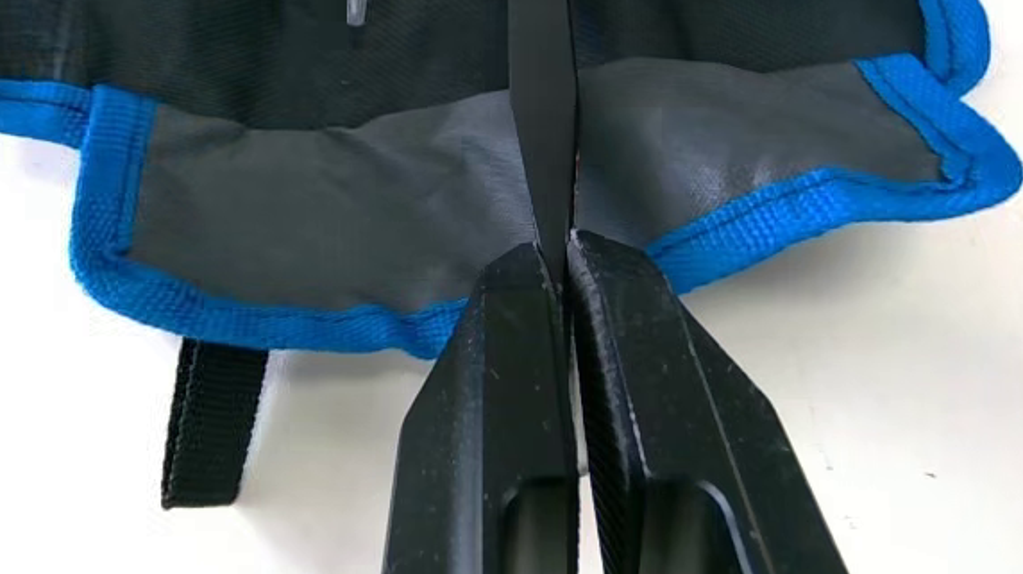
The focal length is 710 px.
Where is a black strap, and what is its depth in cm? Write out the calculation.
Pixel: (217, 376)
Opposite edges: (200, 506), (225, 345)
Size in the image = sqrt((225 - 200)**2 + (506 - 345)**2) = 163 px
Actual size ~ 2.7 cm
Depth = focal length * actual size / size in the image = 710 * 2.7 / 163 = 11.8 cm
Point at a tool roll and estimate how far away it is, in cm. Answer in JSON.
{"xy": [304, 179], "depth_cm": 13.8}
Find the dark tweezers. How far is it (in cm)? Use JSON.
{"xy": [473, 442], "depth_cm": 6.0}
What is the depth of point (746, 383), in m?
0.065
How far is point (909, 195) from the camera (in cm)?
12.5
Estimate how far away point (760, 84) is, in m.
0.144
